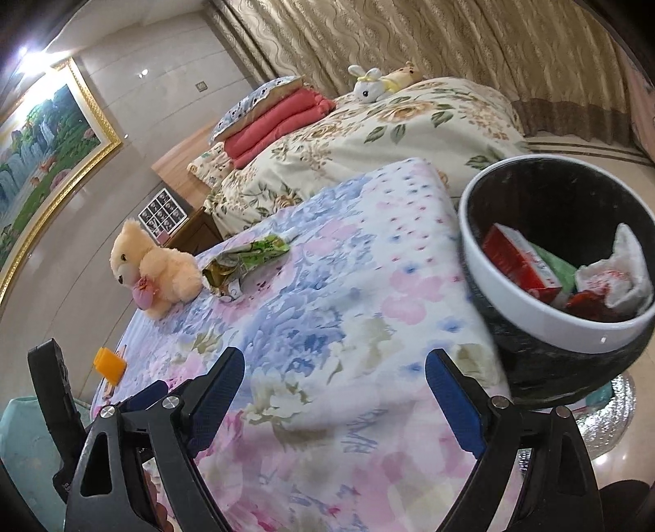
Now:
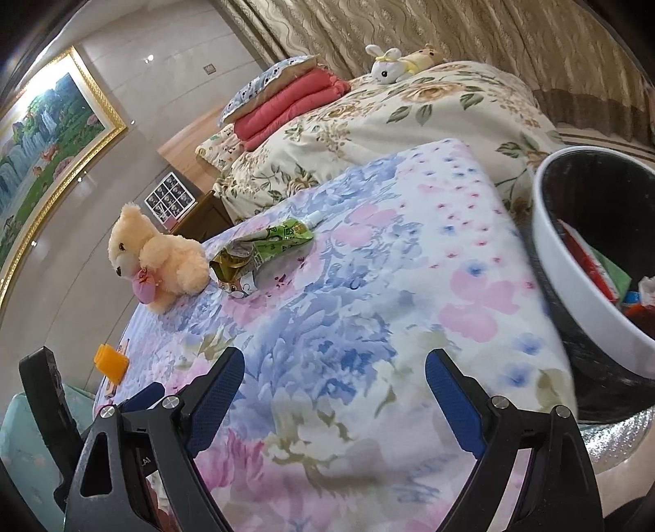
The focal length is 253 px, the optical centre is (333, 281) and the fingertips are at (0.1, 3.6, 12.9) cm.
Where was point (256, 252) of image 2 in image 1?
[241, 262]
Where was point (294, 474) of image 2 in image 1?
[265, 431]
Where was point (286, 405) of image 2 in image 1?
[262, 380]
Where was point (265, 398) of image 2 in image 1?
[246, 376]
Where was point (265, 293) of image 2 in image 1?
[248, 297]
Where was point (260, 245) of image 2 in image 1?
[245, 257]
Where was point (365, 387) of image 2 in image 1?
[321, 362]
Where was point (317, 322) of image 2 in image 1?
[288, 316]
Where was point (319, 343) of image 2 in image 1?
[288, 332]
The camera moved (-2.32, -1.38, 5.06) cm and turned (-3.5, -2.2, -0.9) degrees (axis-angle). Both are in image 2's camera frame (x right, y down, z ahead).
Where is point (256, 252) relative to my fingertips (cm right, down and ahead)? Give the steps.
Same point in image 1: (241, 262)
Lens distortion: small
Corrected for the turn = (241, 262) rotated by (3.5, 2.2, 0.9) degrees = (252, 245)
Shift in y = 245 − 252 = -7 px, too small to triangulate
Depth by eye ≈ 27.3 cm
Right of the camera ≈ -8.6 cm
Down from the camera ≈ -3.2 cm
Offset = (right, down, depth) − fingertips = (-8.6, -3.2, 27.3) − (0.1, 3.6, 12.9) = (-8.7, -6.8, 14.4) cm
Between the fingers? no
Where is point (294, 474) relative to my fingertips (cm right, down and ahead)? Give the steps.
Same point in image 1: (265, 431)
Lens distortion: too large to triangulate
Depth by eye ≈ 11.9 cm
Right of the camera ≈ -2.3 cm
Down from the camera ≈ 11.7 cm
Offset = (right, down, depth) − fingertips = (-2.3, 11.7, 11.9) − (0.1, 3.6, 12.9) = (-2.4, 8.1, -1.0) cm
Between the fingers? no
